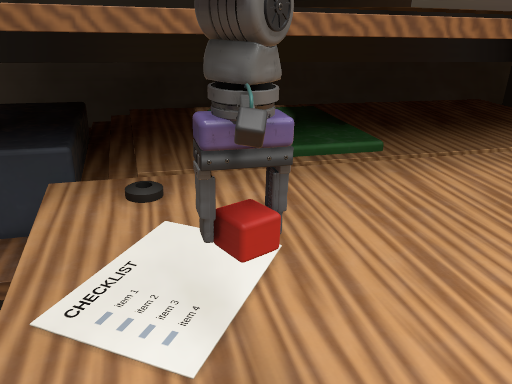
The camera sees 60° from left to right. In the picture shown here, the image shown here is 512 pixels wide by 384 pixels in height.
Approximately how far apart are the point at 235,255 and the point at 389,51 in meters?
2.14

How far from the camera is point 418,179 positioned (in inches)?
48.05

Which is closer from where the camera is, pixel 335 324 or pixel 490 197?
pixel 335 324

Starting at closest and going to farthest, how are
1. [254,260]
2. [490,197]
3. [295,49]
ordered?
[254,260], [490,197], [295,49]

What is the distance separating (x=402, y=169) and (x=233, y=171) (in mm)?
499

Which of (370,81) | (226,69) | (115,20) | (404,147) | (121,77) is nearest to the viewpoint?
(226,69)

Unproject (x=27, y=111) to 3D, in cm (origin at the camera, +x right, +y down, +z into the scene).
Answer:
(-80.2, -28.3, 154.3)

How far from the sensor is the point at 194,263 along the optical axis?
2.548ft

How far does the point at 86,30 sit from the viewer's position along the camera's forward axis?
0.88 m

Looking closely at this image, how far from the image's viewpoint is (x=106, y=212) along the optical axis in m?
0.97

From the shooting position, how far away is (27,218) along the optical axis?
120.6 centimetres

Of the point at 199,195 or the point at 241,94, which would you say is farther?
the point at 199,195

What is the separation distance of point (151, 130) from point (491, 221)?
116.9 centimetres

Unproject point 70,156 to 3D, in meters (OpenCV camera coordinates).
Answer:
(-0.499, -0.095, 1.182)

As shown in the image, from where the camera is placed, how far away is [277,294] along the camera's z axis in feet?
2.31

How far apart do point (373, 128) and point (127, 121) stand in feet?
3.36

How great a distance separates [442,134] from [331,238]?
105.8cm

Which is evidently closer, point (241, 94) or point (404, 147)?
point (241, 94)

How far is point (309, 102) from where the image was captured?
2.74 metres

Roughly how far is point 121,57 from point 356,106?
1.13 metres

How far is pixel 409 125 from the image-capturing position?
1.84 metres

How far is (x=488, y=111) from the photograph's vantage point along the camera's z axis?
2.16 m

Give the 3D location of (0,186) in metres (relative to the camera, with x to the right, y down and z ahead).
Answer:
(-0.671, -0.014, 1.155)
